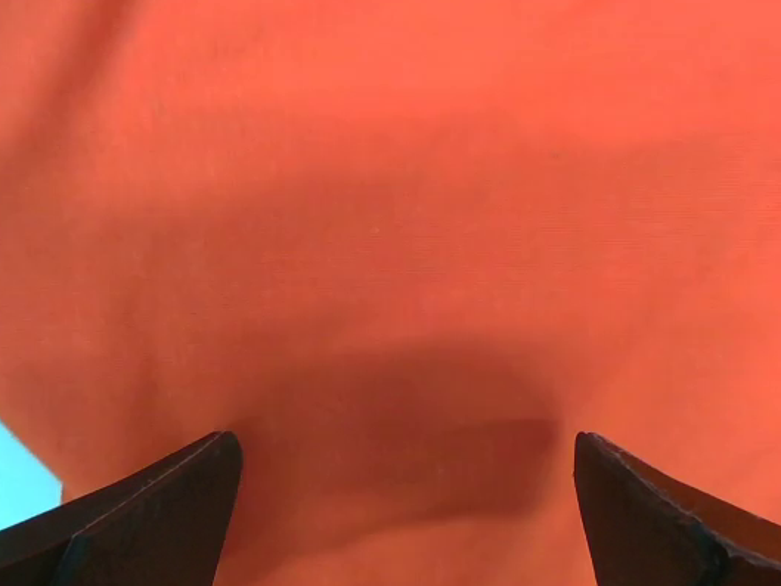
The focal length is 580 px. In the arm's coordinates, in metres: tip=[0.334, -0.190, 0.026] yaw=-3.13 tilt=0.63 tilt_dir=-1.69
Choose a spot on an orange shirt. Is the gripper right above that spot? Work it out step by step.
Orange shirt: pixel (405, 238)
Spot straight below the gripper: (401, 427)
Error right in the picture ≈ 0.001 m
Error up in the picture ≈ 0.052 m
Picture right, in the arm's axes = (cos(yaw), sin(yaw)) = (cos(-3.13), sin(-3.13)) = (-1.000, -0.012)
Picture up, in the arm's axes = (-sin(yaw), cos(yaw)) = (0.012, -1.000)
Move = error right · picture right + error up · picture up = 0.001 · (-1.000, -0.012) + 0.052 · (0.012, -1.000) = (0.000, -0.052) m
Target = tip + move = (0.334, -0.190) + (0.000, -0.052) = (0.334, -0.242) m
Length of the move = √(0.000² + (-0.052)²) = 0.052 m
Lined up (within 0.02 m)? 0.052 ≥ 0.02, so no
